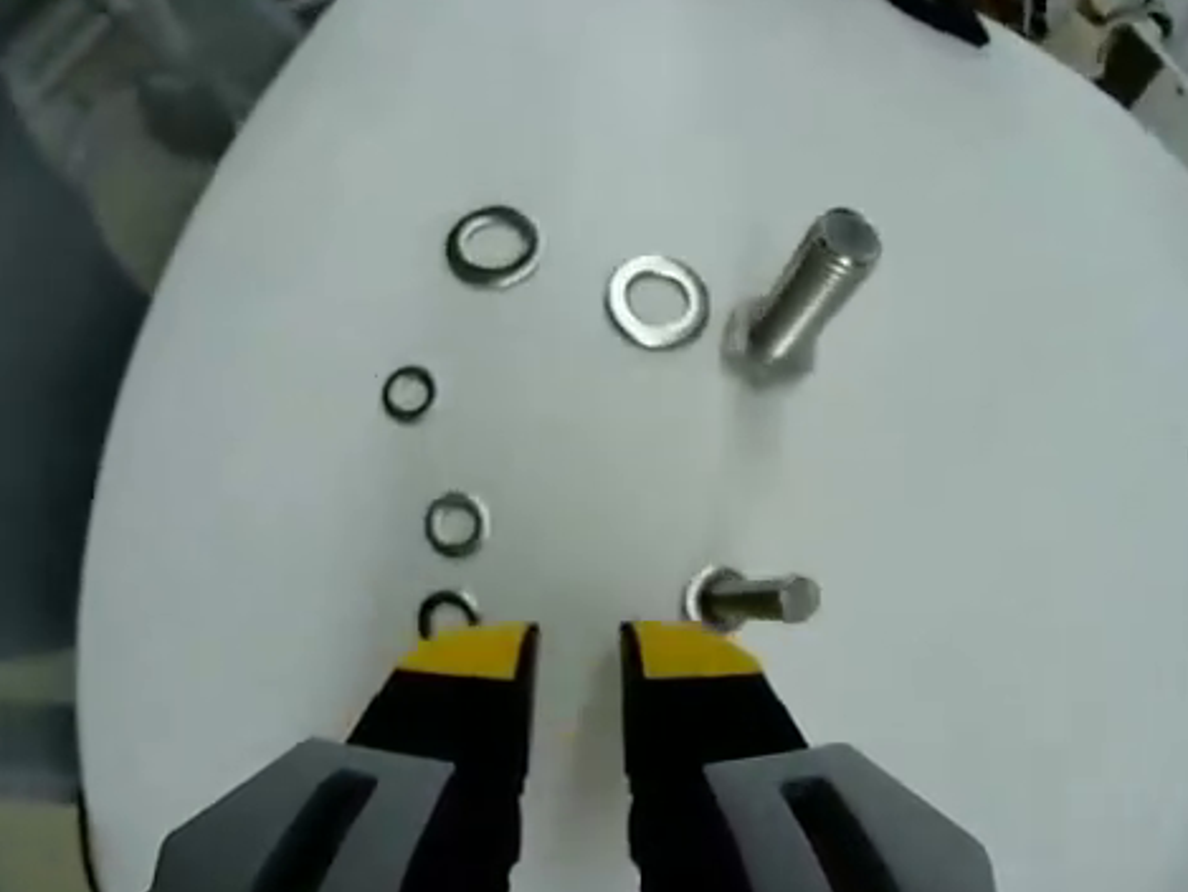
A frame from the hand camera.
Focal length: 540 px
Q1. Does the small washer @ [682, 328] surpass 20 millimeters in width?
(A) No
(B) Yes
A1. B

